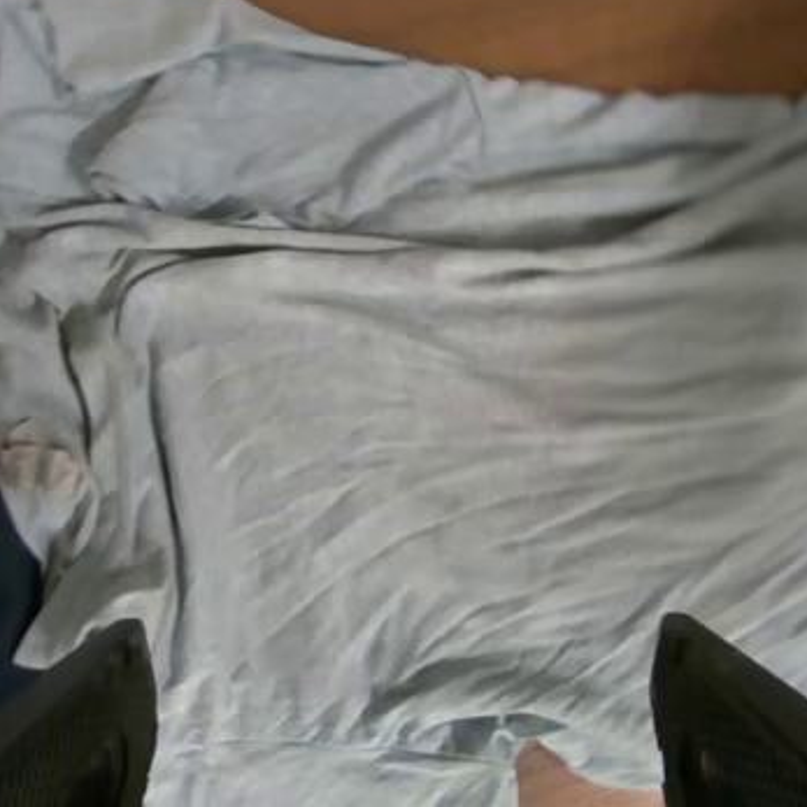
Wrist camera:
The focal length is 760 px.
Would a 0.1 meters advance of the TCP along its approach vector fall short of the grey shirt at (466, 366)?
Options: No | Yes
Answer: Yes
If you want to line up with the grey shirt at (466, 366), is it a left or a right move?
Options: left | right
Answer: right
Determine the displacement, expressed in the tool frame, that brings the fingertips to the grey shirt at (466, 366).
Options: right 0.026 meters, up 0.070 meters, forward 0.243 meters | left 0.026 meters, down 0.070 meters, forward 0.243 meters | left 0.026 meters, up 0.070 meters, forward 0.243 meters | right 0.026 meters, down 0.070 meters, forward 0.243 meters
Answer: right 0.026 meters, down 0.070 meters, forward 0.243 meters
